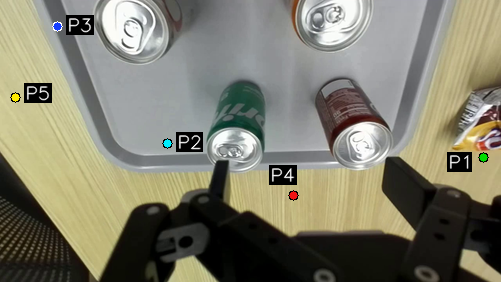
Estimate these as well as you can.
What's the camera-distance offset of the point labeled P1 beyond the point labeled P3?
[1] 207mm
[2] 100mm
2

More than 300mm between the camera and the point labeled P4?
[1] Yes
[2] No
1

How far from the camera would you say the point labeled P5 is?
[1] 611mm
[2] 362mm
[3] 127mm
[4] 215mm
2

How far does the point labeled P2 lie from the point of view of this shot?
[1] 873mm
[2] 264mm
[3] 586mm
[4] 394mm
4

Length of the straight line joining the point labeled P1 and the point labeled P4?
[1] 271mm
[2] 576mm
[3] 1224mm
1

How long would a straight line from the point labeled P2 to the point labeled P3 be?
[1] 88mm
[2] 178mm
2

